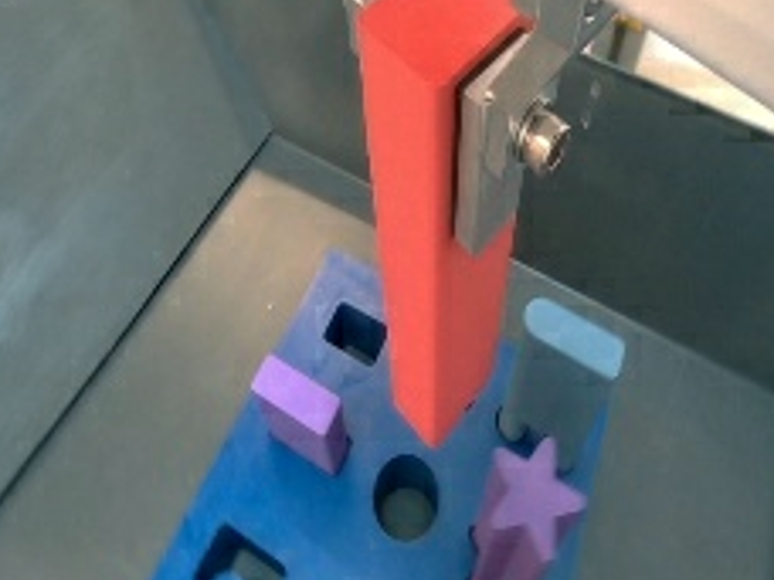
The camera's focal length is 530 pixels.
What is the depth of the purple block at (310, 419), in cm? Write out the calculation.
Actual size ≈ 6.6 cm
Edges: (253, 383), (348, 443)
Size in the image = √((348 - 253)² + (443 - 383)²) = 112 px
Depth = focal length × actual size / size in the image = 530 × 6.6 / 112 = 31.2 cm
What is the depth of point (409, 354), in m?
0.19
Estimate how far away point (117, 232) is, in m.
0.45
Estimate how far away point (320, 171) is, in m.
0.53
